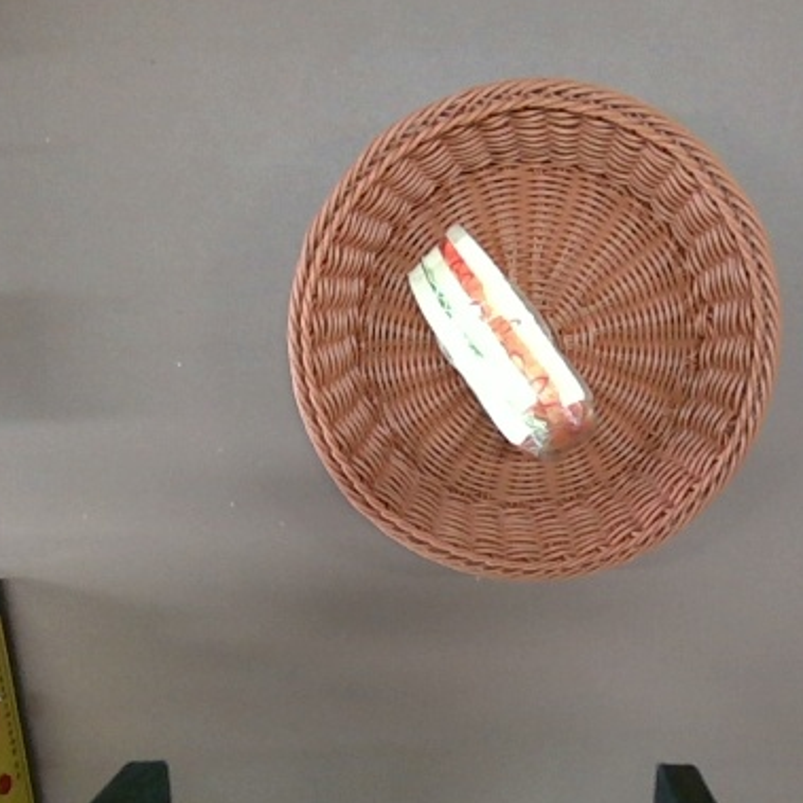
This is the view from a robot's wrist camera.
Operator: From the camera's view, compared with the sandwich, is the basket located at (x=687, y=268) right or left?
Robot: right
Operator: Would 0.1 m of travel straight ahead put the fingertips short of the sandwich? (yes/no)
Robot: yes
